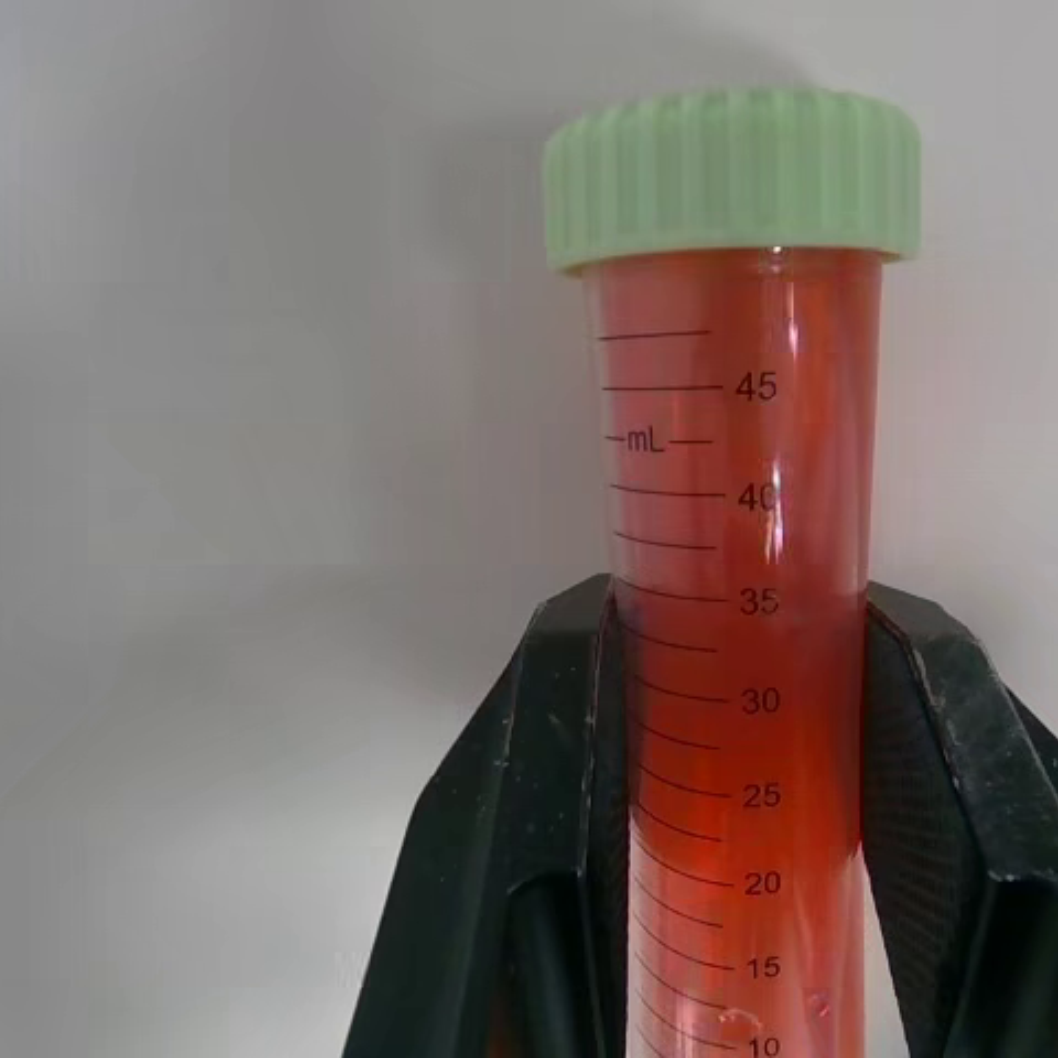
From the lens, the green cap is about 3 in away.
